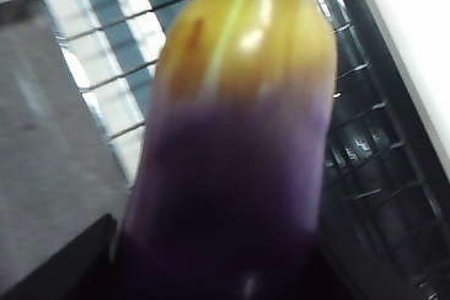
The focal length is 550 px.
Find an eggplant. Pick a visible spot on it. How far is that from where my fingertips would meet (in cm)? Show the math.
Where the fingertips would meet: pixel (209, 231), depth ~ 12.3 cm
Eggplant: pixel (218, 235), depth ~ 9.5 cm
Forward = object depth - fingertip depth = 9.5 - 12.3 = -2.8 cm
Right of the fingertips ~ 0.1 cm
Down from the fingertips ~ -0.6 cm
Straight-line distance = sqrt(forward**2 + right**2 + down**2) = sqrt((-2.8)**2 + 0.1**2 + (-0.6)**2) = 2.9 cm
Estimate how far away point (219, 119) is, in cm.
9.7
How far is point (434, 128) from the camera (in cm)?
17.7
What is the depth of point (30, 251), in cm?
28.1
